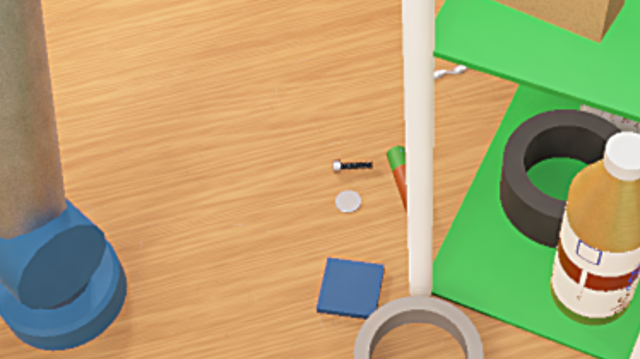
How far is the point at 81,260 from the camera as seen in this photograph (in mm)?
798

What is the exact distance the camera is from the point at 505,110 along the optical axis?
957 mm

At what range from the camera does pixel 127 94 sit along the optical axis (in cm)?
100.3

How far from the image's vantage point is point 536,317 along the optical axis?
835mm

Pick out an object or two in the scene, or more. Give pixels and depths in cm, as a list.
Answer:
- bottle (606, 233): 71.4 cm
- tile (349, 288): 86.1 cm

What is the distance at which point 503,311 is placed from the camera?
2.757ft

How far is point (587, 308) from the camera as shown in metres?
0.805

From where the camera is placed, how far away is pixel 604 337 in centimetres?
82.1
